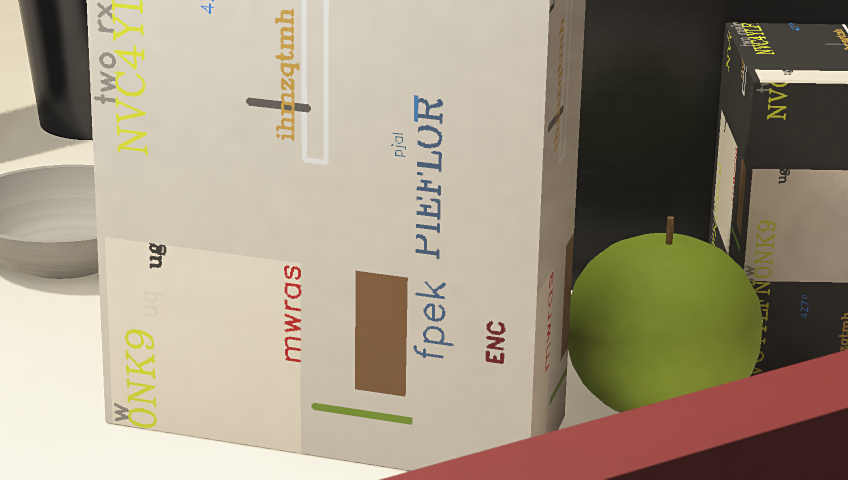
Operator: Distance from pixel (x=830, y=335) to the bowl at (x=49, y=217)?
Robot: About 35.1 cm
Operator: What's the camera's distance to the bowl at (x=49, y=217)?
Robot: About 92.8 cm
Operator: Which object lies further away from the lens, pixel (x=220, y=387) or pixel (x=45, y=255)?
Robot: Pixel (x=45, y=255)
Operator: What's the range from the camera to pixel (x=760, y=171)?
Robot: About 77.5 cm
Operator: does the camera sit more than 60 cm from pixel (x=632, y=182)
True or false?
Robot: True
Operator: What depth would a depth sensor at the camera report for pixel (x=361, y=164)?
Robot: About 69.6 cm
